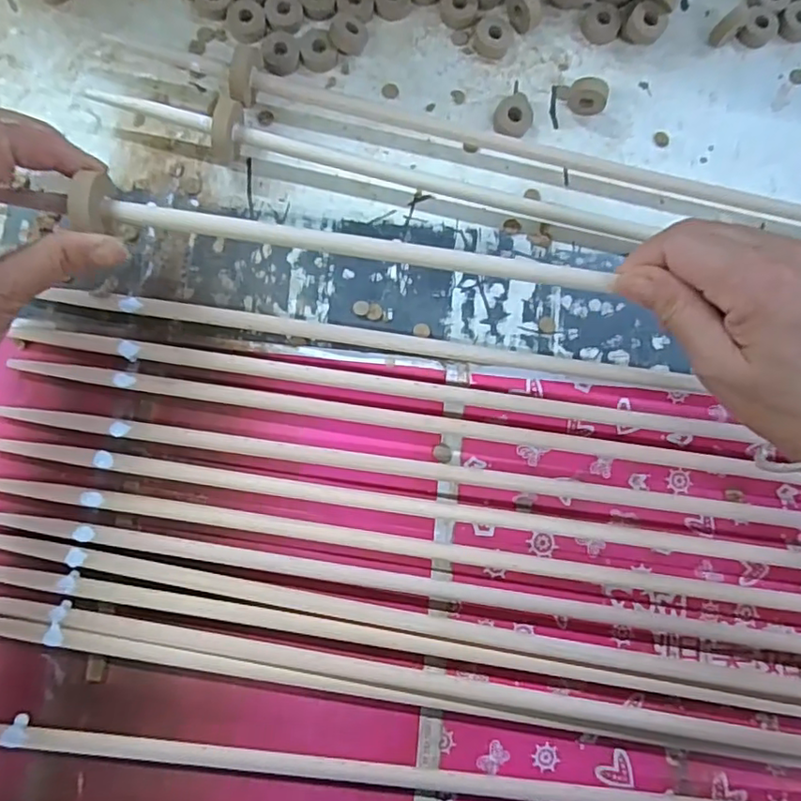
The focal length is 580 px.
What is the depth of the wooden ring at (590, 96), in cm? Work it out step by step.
Edges: (566, 96), (608, 96)
Physical size ≈ 2.7 cm
Size in the image = 608 − 566 = 42 px
Depth = focal length × physical size / size in the image = 580 × 2.7 / 42 = 37.3 cm
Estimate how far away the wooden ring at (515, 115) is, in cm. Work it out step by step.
Edges: (517, 92), (517, 138)
Physical size ≈ 3.0 cm
Size in the image = 138 − 92 = 46 px
Depth = focal length × physical size / size in the image = 580 × 3.0 / 46 = 37.8 cm
